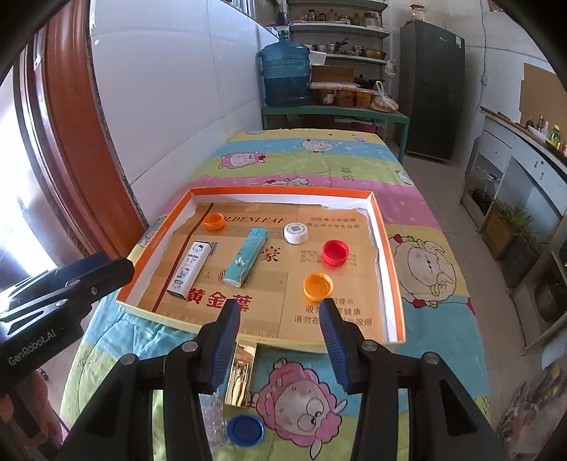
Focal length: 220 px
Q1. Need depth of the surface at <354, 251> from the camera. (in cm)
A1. It's 25.9 centimetres away.

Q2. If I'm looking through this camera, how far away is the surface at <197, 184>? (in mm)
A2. I'd estimate 421 millimetres.

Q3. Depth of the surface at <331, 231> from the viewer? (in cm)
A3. I'd say 28.7 centimetres.

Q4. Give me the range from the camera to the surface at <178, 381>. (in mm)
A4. About 57 millimetres from the camera.

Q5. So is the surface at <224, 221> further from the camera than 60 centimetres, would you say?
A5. no

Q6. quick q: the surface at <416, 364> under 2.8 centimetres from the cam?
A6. no

